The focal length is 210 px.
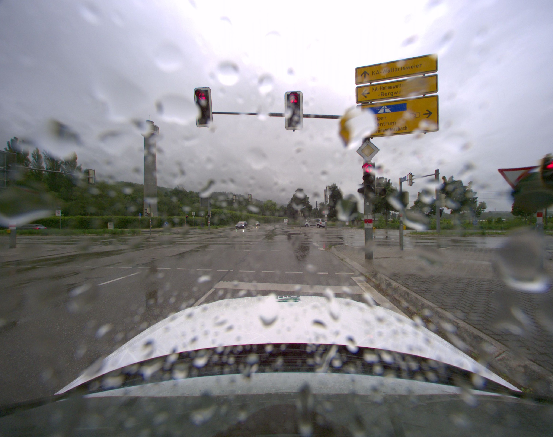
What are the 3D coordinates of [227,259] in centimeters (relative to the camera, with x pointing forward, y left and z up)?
(785, 202, -159)

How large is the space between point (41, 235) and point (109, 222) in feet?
50.4

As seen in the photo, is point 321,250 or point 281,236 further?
point 281,236

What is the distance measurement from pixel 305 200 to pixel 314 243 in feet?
134

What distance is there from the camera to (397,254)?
852cm

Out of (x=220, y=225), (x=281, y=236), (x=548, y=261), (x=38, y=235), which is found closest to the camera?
(x=548, y=261)

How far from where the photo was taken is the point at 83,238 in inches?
872

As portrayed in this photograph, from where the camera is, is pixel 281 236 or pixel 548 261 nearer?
pixel 548 261

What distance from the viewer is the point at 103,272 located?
6255 mm

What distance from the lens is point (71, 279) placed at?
552cm

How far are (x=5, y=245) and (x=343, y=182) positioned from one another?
22799mm

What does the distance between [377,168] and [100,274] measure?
9542 mm

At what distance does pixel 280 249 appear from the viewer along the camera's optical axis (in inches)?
415

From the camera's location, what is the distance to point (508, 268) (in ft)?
19.9

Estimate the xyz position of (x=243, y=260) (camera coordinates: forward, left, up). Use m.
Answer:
(7.70, 1.36, -1.57)

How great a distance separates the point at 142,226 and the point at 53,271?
44199mm

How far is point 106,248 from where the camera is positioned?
12.5 m

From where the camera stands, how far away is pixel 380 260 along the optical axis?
23.9ft

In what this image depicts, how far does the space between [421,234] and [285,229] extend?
17635 millimetres

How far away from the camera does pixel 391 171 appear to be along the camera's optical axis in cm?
751

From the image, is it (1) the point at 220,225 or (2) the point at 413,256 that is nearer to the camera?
(2) the point at 413,256

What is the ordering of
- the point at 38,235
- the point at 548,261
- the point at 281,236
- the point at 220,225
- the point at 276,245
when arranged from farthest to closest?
the point at 220,225
the point at 38,235
the point at 281,236
the point at 276,245
the point at 548,261

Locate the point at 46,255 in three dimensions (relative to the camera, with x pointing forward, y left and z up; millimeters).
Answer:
(10294, 11637, -1897)
